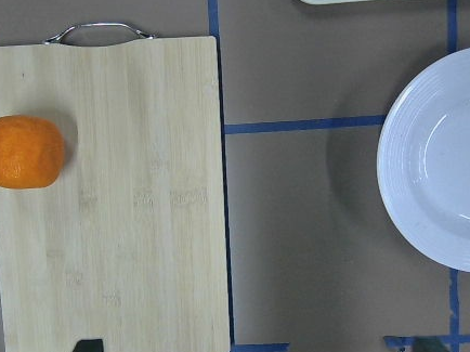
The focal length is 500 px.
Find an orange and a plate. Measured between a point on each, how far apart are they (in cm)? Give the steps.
Orange: at (22, 152), depth ≈ 44.7 cm
Plate: at (467, 150), depth ≈ 51.1 cm
Gap in the image plane ≈ 42.9 cm
Depth gap = 51.1 - 44.7 = 6.4 cm
Distance = √(gap in the image plane² + depth gap²) = √(42.9² + 6.4²) = 43.4 cm
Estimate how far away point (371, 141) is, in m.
0.521
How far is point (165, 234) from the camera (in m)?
0.524
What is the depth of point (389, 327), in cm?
53.9
